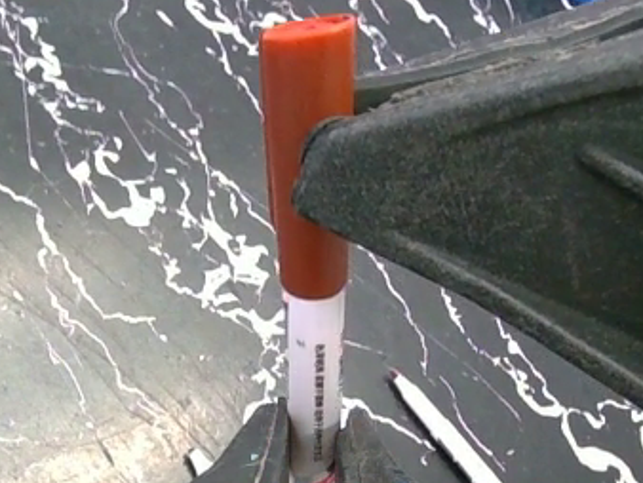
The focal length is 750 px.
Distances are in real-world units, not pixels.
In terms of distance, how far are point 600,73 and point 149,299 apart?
254mm

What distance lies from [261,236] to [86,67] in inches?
4.49

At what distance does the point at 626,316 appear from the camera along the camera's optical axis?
0.323ft

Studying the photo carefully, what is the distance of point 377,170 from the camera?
95mm

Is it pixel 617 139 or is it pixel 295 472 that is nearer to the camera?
pixel 617 139

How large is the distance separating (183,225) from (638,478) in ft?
0.862

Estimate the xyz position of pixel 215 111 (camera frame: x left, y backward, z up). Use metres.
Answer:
(0.052, -0.379, 0.063)

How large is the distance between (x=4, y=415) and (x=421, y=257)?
0.723 ft

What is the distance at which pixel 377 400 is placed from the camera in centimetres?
33.4

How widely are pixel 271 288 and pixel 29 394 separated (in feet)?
0.376

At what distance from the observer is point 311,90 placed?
9.5 centimetres

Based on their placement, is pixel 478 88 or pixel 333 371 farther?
pixel 333 371

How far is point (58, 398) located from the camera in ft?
0.909

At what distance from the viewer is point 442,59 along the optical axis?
0.347 ft

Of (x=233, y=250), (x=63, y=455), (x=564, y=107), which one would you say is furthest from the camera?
(x=233, y=250)

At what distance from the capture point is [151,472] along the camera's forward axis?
27.7 cm

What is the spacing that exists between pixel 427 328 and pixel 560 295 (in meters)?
0.270

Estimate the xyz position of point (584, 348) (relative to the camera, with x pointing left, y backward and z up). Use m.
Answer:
(-0.034, -0.096, -0.014)

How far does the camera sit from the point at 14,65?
344mm

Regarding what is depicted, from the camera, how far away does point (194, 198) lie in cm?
34.8

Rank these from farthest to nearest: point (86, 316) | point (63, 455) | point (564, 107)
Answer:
1. point (86, 316)
2. point (63, 455)
3. point (564, 107)

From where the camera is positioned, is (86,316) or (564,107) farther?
(86,316)

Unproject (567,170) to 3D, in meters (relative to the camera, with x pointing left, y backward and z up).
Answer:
(-0.030, -0.092, 0.008)
